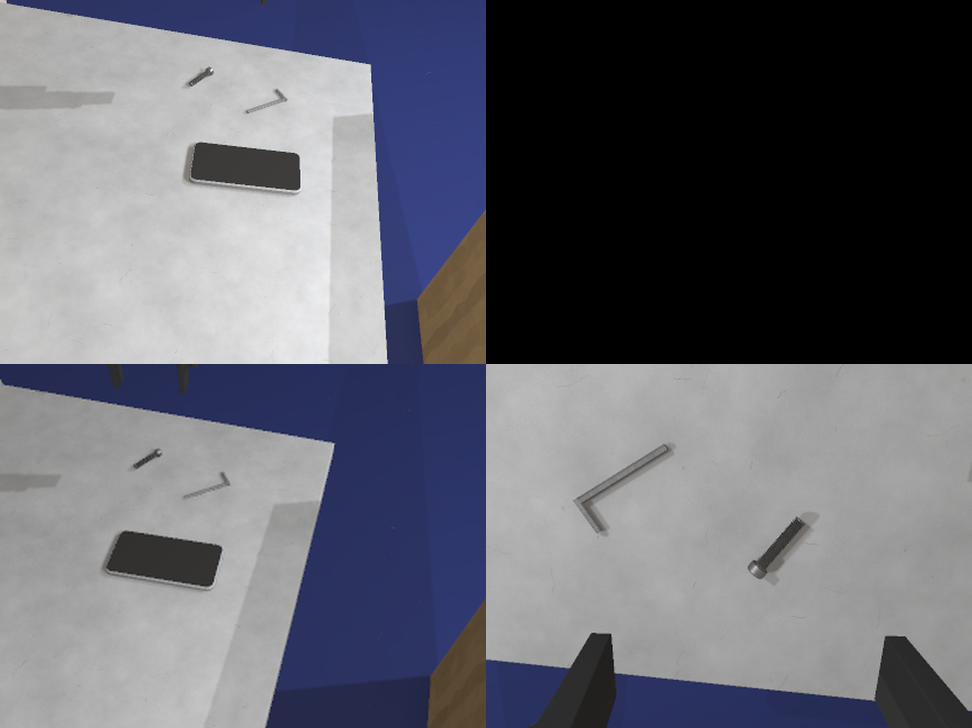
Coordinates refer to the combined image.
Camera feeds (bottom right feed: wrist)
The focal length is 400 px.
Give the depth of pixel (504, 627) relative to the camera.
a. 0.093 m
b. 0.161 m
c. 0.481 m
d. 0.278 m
d
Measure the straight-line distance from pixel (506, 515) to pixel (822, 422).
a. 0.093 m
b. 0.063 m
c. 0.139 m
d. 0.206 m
d
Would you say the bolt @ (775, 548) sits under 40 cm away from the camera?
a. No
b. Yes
b
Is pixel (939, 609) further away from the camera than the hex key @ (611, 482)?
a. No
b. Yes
b
